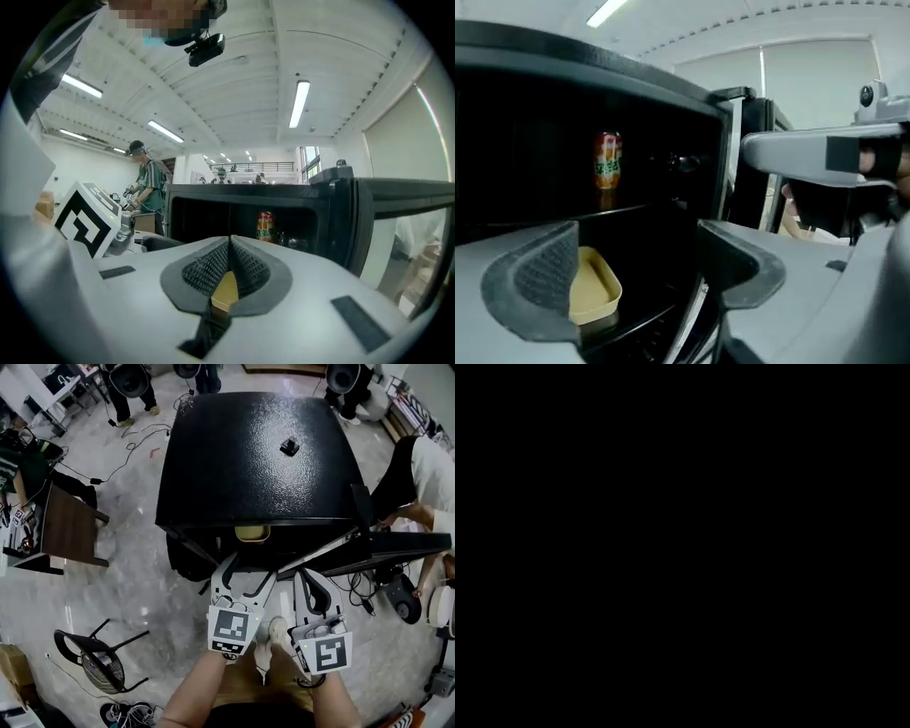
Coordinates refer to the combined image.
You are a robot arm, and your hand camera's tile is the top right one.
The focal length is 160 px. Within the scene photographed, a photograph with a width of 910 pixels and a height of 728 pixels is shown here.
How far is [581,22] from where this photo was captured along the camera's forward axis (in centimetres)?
160.3

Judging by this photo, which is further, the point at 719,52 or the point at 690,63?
the point at 690,63

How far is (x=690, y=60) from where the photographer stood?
2.641 metres

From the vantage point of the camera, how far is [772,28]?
1.792 m

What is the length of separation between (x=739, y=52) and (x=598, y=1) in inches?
99.16

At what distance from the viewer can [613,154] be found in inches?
11.44

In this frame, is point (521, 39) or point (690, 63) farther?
point (690, 63)

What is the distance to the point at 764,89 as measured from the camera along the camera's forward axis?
7.868 feet

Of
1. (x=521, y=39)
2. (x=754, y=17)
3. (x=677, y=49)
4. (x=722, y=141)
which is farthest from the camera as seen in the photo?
(x=677, y=49)

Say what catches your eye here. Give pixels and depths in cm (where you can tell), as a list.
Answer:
- mini fridge (460, 141)
- yellow container (590, 285)
- can (607, 161): 28.7 cm

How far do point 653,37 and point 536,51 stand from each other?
3.693m

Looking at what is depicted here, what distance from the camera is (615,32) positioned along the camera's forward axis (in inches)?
82.46

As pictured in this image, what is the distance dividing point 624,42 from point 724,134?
386.7 centimetres

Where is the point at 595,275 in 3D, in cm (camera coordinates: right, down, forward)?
(-18.3, 22.6, 32.6)

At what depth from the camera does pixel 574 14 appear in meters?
1.337

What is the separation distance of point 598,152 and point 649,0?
2793mm

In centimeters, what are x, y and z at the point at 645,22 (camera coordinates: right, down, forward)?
(-50.3, -277.3, 194.3)

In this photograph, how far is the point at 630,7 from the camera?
1.512m
